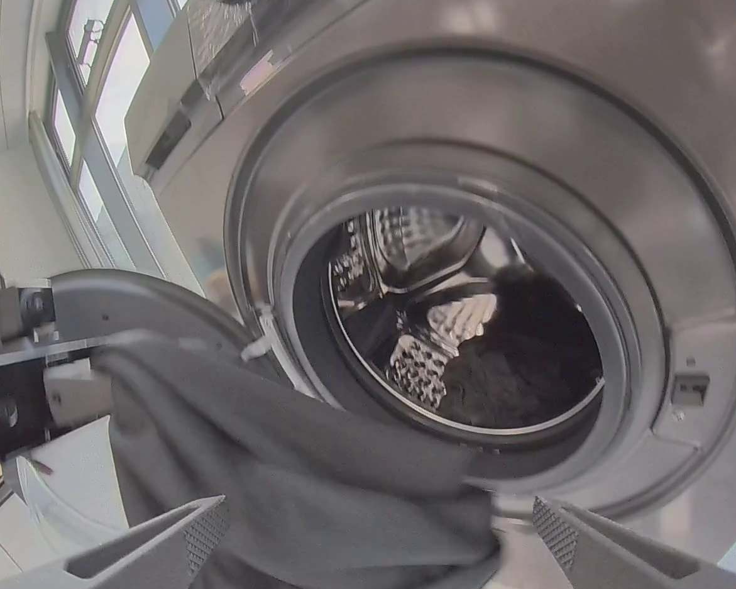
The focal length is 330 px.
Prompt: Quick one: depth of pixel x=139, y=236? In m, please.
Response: 2.16

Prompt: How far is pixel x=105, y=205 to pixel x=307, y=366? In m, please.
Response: 2.65

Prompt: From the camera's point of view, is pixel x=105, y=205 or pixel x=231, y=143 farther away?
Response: pixel x=105, y=205

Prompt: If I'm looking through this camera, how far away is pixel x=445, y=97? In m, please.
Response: 0.15

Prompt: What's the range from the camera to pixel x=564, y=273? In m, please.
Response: 0.16

